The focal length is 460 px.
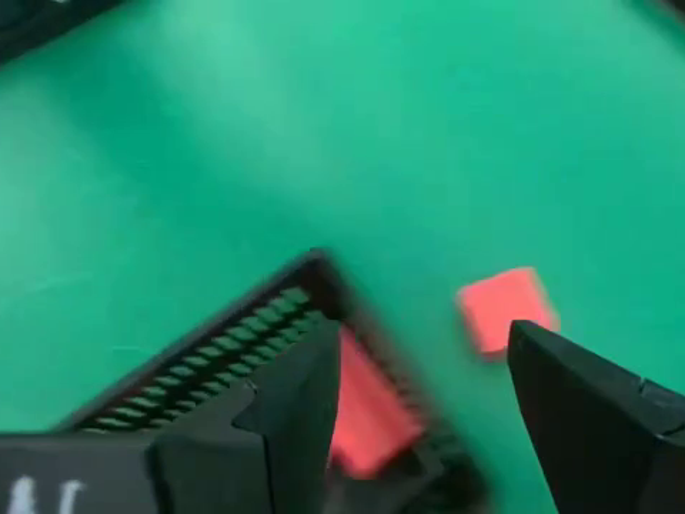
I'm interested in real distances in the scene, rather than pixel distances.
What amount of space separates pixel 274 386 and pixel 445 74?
240 millimetres

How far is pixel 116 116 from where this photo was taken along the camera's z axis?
0.309 meters

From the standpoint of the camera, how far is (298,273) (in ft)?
0.585

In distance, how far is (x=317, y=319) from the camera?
20.0 centimetres

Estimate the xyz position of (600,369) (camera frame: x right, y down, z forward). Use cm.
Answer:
(4.3, 1.9, 7.3)

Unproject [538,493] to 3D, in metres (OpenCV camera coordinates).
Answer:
(0.078, 0.094, 0.175)

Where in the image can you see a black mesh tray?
(230, 343)

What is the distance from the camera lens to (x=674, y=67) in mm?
232

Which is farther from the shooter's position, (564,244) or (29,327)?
(29,327)

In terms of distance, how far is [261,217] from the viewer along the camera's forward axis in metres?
0.254

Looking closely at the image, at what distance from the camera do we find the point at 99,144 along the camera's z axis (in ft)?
0.990

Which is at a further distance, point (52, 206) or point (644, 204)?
point (52, 206)

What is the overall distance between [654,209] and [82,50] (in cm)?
37.9

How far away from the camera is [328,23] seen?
299 mm

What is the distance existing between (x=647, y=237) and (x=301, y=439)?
0.200 m

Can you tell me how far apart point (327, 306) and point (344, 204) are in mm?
72

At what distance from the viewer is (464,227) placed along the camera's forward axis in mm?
225

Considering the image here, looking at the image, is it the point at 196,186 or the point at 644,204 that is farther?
the point at 196,186
